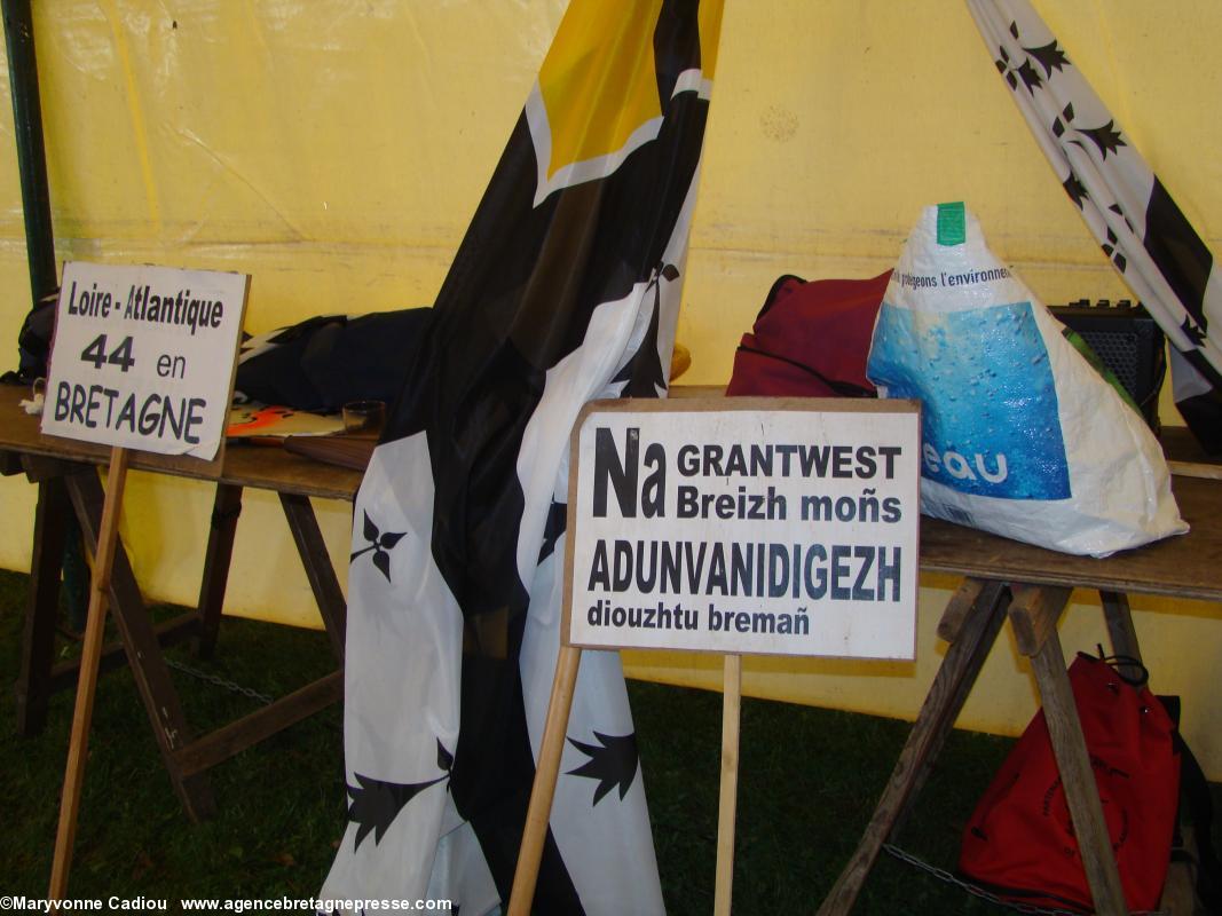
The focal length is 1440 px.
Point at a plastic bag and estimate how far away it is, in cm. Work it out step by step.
Position in the image: (1010, 403)
Edges: (900, 254), (1120, 547)
Size in the image = sqrt((1120 - 900)^2 + (547 - 254)^2) = 366 px
True size ≈ 55.3 cm
Distance = focal length * true size / size in the image = 1440 * 55.3 / 366 = 217.6 cm
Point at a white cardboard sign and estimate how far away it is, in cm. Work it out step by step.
Position in the image: (746, 528)
Edges: (569, 528), (916, 526)
Size in the image = sqrt((916 - 569)^2 + (528 - 526)^2) = 347 px
True size ≈ 51.5 cm
Distance = focal length * true size / size in the image = 1440 * 51.5 / 347 = 213.7 cm
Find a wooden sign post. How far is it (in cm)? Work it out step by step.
Position in the image: (129, 404)
Edges: (52, 898), (164, 268)
Size in the image = sqrt((164 - 52)^2 + (898 - 268)^2) = 640 px
True size ≈ 121.6 cm
Distance = focal length * true size / size in the image = 1440 * 121.6 / 640 = 273.6 cm
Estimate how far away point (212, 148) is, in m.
3.672
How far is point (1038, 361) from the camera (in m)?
2.147
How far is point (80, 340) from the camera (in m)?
2.830
